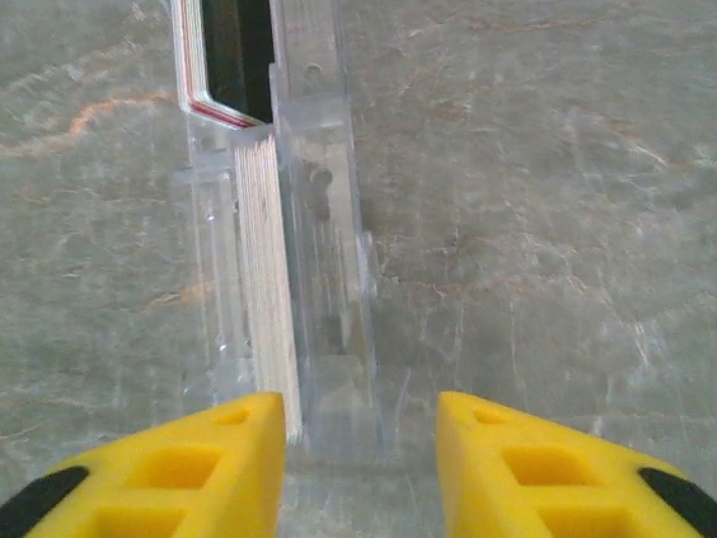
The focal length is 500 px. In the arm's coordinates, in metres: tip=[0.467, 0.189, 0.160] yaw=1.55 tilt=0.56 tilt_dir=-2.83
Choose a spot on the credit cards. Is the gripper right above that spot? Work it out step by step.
Credit cards: pixel (234, 17)
Going straight down, the gripper lands at: (420, 326)
Gap right in the image ≈ -0.052 m
Gap up in the image ≈ 0.109 m
Image right, in the arm's axes = (cos(yaw), sin(yaw)) = (cos(1.55), sin(1.55)) = (0.021, 1.000)
Image up, in the arm's axes = (-sin(yaw), cos(yaw)) = (-1.000, 0.021)
Move = gap right × image right + gap up × image up = -0.052 × (0.021, 1.000) + 0.109 × (-1.000, 0.021) = (-0.110, -0.050) m
New position = tip + move = (0.467, 0.189) + (-0.110, -0.050) = (0.357, 0.139) m
Length of the move = √((-0.110)² + (-0.050)²) = 0.121 m
Lined up (within 0.02 m)? 0.121 ≥ 0.02, so no
